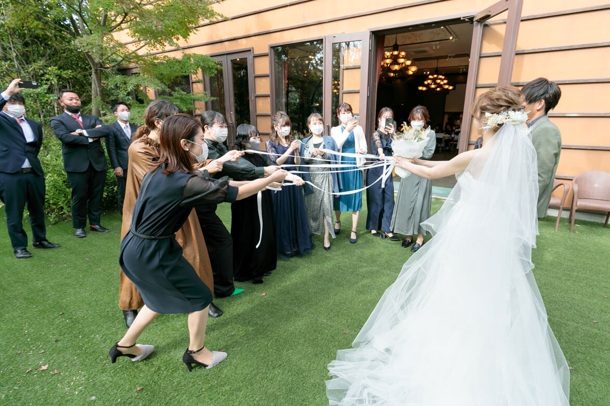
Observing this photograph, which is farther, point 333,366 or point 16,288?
point 16,288

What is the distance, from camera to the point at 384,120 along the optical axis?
4.17 meters

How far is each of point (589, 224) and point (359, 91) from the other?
4.66 m

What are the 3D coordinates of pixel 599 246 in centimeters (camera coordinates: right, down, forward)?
(400, 59, 406)

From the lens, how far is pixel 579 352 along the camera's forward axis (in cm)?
226

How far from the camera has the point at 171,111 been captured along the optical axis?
2.42 metres

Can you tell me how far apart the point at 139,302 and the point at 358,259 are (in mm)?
2427

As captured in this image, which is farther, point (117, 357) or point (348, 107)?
point (348, 107)

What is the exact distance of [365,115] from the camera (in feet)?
20.9

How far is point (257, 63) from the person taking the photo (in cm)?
783

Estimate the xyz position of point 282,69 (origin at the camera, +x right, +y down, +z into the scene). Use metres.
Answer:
(-0.55, -3.29, 7.51)

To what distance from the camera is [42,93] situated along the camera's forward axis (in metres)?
6.43

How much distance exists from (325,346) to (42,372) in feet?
6.56

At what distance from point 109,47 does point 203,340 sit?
6.47 meters

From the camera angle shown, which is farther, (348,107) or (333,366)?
(348,107)

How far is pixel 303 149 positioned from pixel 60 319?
10.1ft

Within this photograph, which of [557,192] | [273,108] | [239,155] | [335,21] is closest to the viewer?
[239,155]

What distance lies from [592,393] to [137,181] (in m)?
3.45

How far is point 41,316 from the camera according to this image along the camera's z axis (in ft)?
8.93

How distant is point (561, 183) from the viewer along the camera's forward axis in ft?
15.4

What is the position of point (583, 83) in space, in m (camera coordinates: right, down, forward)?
(4.31, -1.85, 4.64)

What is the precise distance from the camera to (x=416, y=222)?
4.01 m

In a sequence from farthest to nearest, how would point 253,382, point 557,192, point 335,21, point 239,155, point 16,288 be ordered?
point 335,21 > point 557,192 > point 16,288 > point 239,155 > point 253,382
